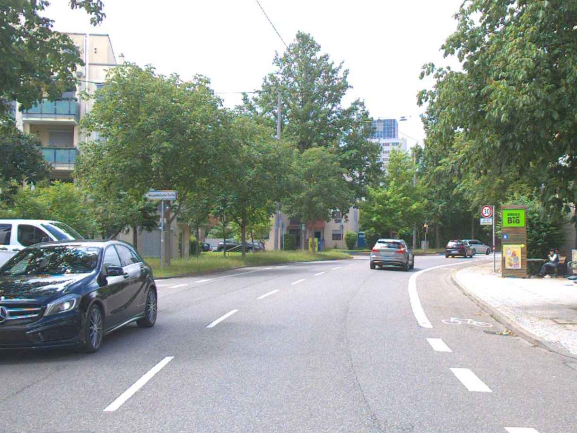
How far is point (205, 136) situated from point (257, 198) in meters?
9.63

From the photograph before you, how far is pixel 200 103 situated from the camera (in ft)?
110

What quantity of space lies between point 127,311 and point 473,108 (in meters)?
9.11

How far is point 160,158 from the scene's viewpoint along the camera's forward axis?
98.1ft

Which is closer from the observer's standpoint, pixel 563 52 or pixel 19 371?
pixel 19 371

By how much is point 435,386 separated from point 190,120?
82.8 ft

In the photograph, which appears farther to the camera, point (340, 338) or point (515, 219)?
point (515, 219)

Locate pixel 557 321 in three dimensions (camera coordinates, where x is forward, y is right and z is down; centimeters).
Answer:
(1540, 548, 203)

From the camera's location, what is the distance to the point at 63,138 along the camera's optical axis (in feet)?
167

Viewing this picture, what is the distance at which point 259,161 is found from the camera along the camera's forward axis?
145ft

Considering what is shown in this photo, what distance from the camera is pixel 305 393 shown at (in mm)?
7715

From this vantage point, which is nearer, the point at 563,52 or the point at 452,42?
the point at 563,52

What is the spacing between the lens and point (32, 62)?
13.8 meters

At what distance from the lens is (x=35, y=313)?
31.4 feet

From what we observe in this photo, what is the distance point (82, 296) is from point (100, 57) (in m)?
45.5

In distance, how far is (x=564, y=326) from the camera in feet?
48.0

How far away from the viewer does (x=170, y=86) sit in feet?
115

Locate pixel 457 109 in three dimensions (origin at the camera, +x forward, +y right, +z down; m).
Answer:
(16.76, 3.73, -2.26)

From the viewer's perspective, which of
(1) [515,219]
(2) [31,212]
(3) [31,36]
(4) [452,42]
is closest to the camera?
(3) [31,36]

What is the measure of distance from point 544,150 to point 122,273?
9634mm

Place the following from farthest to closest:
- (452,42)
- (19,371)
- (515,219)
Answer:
(515,219)
(452,42)
(19,371)

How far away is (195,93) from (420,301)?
63.2 feet

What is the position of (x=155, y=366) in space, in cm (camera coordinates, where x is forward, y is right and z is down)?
(911, -157, 170)
